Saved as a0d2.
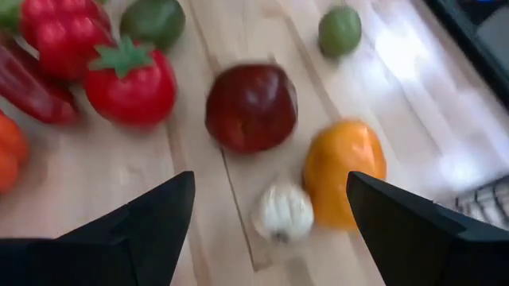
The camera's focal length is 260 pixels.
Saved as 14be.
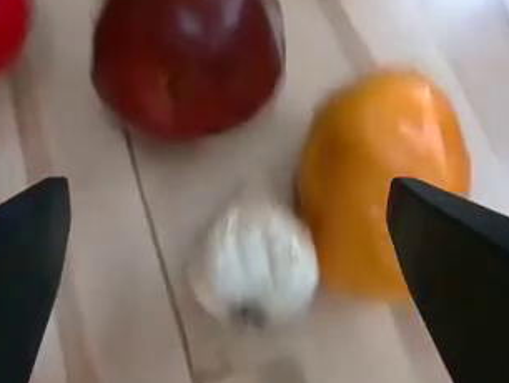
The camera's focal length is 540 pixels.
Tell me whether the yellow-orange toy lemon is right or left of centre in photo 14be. right
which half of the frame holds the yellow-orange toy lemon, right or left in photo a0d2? right
